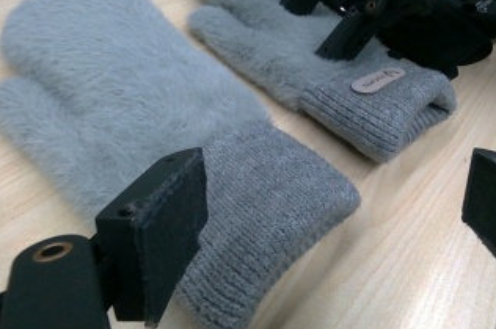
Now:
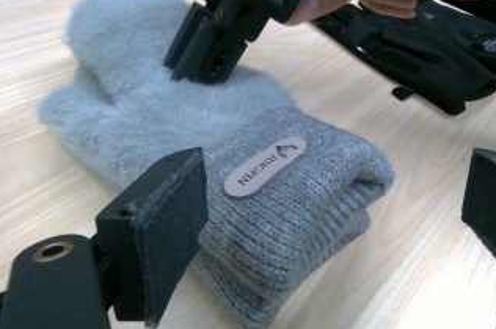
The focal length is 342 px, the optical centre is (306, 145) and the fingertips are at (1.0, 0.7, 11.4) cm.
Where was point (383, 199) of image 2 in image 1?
[373, 174]
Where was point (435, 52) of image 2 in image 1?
[427, 14]
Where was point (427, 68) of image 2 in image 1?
[417, 30]
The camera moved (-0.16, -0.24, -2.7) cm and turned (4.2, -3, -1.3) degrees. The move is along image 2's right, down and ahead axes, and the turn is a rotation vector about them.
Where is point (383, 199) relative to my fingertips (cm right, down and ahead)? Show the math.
Same point in image 1: (373, 174)
Lens distortion: small
With the camera's turn undone = (373, 174) rotated by (-4.2, 3, 1.3) degrees = (392, 202)
Parallax in x = 392 - 383 = 9 px, too small to triangulate
Depth ≈ 21.4 cm
Right of the camera = (x - centre x) * depth / focal length = (383 - 306) * 21.4 / 342 = 4.8 cm
Down from the camera = (y - centre y) * depth / focal length = (199 - 145) * 21.4 / 342 = 3.4 cm
From the fingertips = (right, down, depth) - fingertips = (4.8, 3.4, 21.4) - (1.0, 0.7, 11.4) = (3.8, 2.7, 10.0) cm
Would closing now pinch that exact spot? no
